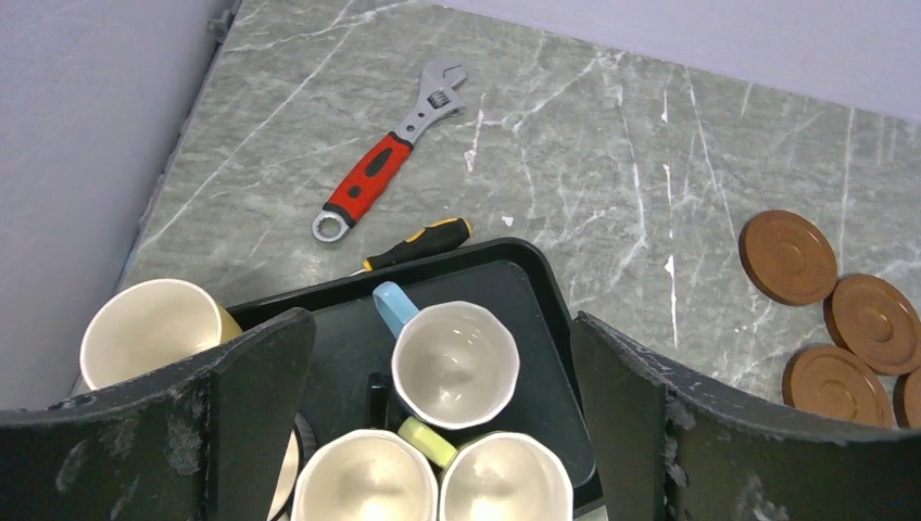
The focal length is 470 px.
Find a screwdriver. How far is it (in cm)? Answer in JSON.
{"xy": [442, 236], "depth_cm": 42.6}
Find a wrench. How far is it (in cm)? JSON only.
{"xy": [439, 103], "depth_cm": 49.8}
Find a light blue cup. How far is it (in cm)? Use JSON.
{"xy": [455, 363], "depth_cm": 33.6}
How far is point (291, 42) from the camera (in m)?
0.51
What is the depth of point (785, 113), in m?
0.60
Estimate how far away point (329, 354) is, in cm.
40.0
